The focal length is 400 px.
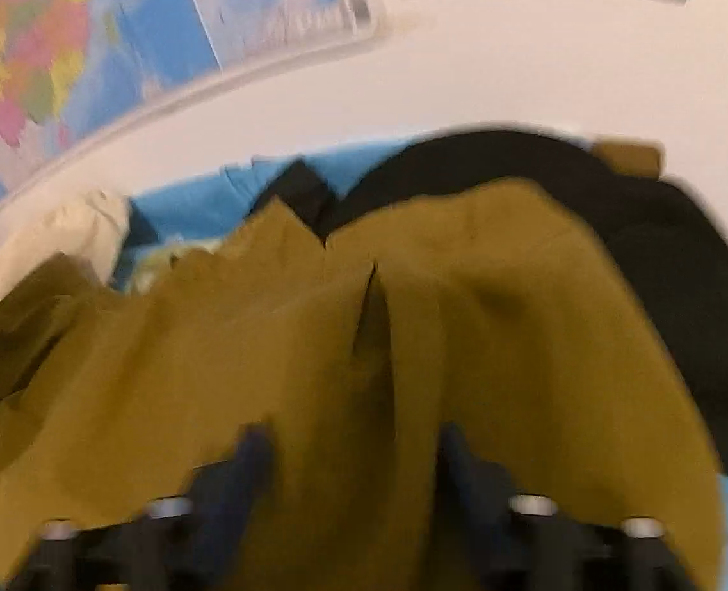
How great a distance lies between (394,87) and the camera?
1.037ft

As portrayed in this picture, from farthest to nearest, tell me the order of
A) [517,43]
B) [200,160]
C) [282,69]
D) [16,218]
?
[16,218] > [200,160] > [282,69] > [517,43]

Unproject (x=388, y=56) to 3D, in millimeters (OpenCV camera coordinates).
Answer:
(23, -207, 298)

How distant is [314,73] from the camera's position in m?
0.321

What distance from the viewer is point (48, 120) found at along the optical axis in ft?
1.284

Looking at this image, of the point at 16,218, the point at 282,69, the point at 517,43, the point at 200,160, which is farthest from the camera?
the point at 16,218

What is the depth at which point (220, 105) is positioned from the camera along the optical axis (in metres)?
0.357

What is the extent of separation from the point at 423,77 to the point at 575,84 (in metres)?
0.132

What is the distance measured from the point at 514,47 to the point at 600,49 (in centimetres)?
7.6

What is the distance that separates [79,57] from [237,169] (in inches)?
10.59

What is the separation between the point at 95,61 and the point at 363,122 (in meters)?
0.334

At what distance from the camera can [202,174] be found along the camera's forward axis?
420 millimetres

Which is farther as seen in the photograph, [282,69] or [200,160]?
[200,160]

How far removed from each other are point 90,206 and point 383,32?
45.2 cm

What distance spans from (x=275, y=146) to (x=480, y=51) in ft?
0.719

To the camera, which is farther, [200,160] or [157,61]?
[200,160]

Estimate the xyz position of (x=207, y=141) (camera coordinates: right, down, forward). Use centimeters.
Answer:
(-16.7, -17.3, 38.9)

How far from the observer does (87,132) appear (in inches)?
15.76

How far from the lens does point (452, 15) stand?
259 mm

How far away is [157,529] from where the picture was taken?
56 millimetres

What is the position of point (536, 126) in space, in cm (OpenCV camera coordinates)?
(15.3, -15.2, 30.5)

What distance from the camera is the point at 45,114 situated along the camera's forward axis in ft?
1.261

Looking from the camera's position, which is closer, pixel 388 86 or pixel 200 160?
pixel 388 86
